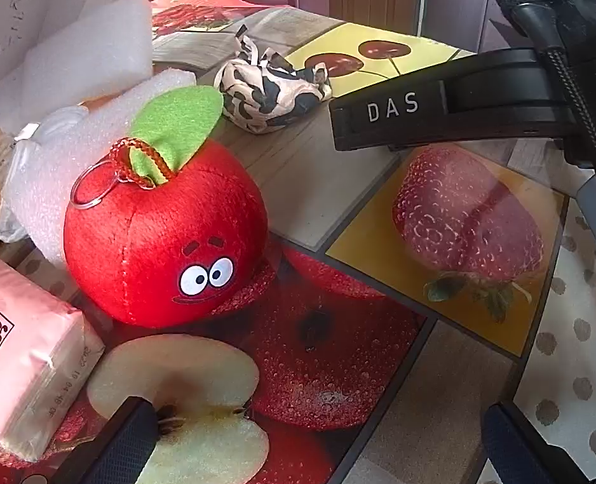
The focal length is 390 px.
range to point (422, 376) (millimetres):
114
point (452, 294) behind point (358, 441) (depth) (millimetres):
30
point (13, 424) camera depth (millimetres):
85
point-to-point distance point (13, 424)–point (173, 347) (millimetres):
62
